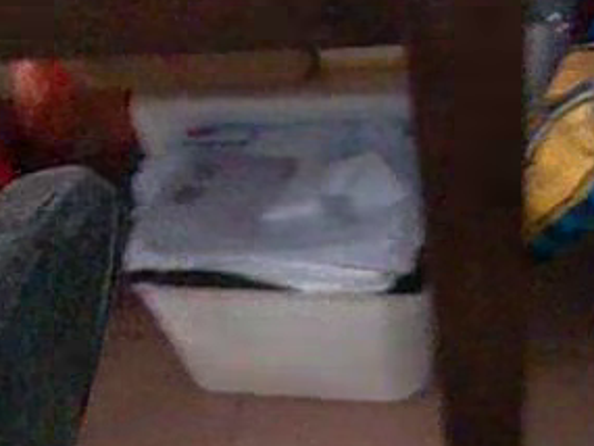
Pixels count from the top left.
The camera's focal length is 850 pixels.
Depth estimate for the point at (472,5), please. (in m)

About 0.362 m

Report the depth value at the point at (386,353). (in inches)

About 35.6 in

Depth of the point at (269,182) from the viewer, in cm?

About 89.9 cm

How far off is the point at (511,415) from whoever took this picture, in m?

About 0.604 m

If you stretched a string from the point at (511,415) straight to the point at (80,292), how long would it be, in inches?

About 22.1 in

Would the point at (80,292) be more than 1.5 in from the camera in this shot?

Yes

